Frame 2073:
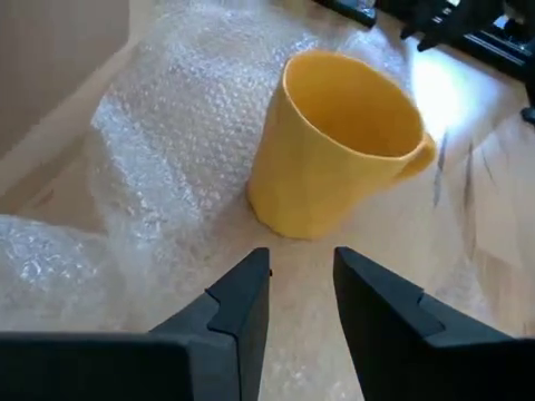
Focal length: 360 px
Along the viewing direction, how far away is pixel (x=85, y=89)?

Approx. 278 mm.

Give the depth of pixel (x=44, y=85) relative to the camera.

Approx. 241 mm.

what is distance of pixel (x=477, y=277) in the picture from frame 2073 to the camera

Approx. 292 mm.

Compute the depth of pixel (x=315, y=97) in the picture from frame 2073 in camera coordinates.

Approx. 239 mm.

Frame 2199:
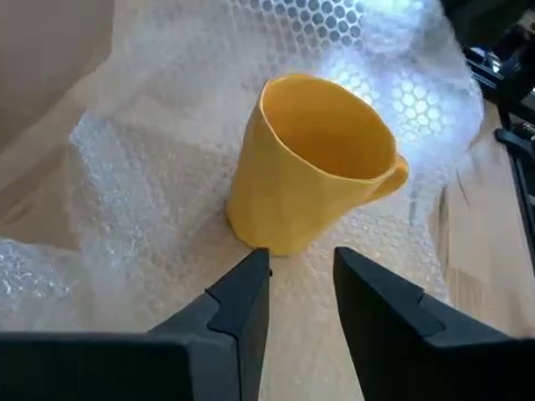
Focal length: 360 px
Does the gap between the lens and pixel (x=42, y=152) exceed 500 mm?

Nope.

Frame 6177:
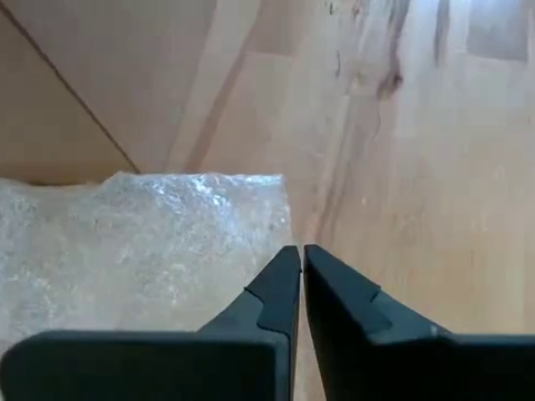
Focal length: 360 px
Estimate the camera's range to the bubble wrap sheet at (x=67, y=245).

Approx. 245 mm.

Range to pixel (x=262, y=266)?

Approx. 228 mm.

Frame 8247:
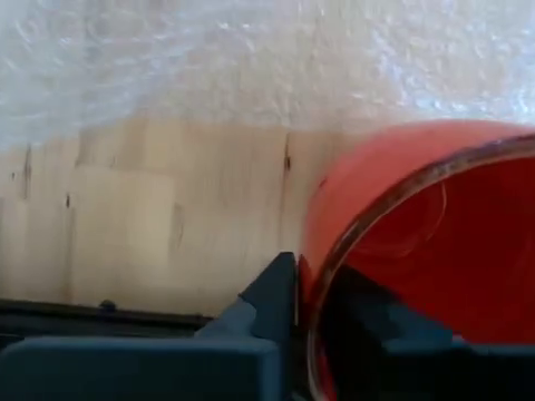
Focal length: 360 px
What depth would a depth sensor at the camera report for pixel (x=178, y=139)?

Approx. 157 mm.

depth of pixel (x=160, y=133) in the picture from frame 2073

Approx. 276 mm.

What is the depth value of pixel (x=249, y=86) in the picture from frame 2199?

Approx. 382 mm.

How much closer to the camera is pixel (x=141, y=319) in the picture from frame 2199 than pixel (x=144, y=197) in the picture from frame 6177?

53 mm.

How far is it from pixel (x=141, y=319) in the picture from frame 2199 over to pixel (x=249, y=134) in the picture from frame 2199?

Approx. 122 mm.

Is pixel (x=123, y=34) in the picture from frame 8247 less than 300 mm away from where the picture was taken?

Yep.

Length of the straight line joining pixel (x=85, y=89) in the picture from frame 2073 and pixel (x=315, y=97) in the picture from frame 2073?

Approx. 180 mm.

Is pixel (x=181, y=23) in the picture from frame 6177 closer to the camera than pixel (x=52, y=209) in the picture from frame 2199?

Nope.

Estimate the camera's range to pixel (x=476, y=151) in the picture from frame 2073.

Approx. 410 mm.

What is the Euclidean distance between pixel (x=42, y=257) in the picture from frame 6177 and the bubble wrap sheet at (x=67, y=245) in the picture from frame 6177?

Approx. 18 mm.

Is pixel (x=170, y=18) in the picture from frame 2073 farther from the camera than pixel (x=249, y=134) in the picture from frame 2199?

Yep.

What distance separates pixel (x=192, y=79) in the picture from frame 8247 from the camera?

Approx. 152 mm.

